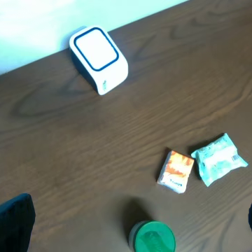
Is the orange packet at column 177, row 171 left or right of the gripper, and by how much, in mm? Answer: Right by 75 millimeters.
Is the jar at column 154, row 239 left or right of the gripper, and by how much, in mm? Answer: Right by 22 millimeters.
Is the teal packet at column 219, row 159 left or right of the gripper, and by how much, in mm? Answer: Right by 171 millimeters.
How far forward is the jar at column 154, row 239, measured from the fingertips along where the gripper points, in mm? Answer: 172 millimeters.
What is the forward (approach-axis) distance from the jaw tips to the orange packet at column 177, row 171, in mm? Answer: 301 millimeters.
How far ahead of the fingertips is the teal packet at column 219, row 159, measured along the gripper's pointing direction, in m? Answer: 0.339 meters.
